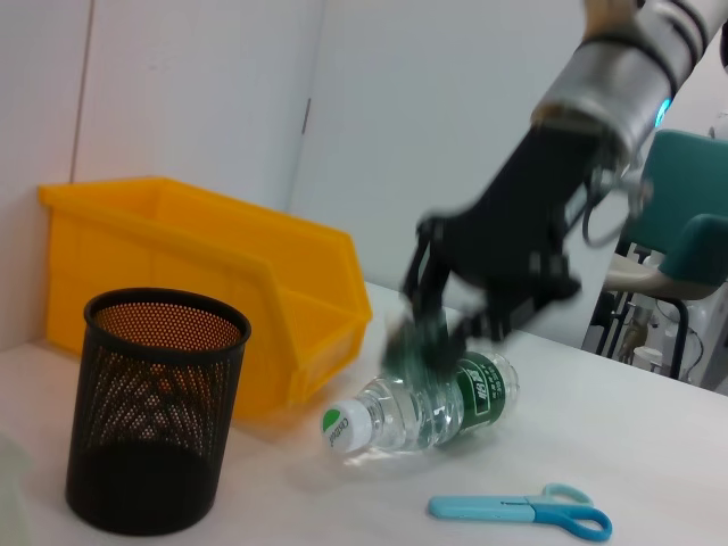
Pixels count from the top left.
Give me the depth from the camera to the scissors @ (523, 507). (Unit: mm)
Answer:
435 millimeters
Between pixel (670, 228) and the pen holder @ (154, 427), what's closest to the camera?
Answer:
The pen holder @ (154, 427)
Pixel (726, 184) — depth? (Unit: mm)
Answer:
1555 millimeters
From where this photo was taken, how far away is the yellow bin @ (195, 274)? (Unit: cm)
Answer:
45.3 centimeters
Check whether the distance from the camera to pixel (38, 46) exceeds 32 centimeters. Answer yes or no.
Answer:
Yes
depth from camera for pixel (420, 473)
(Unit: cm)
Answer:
46.3 centimeters
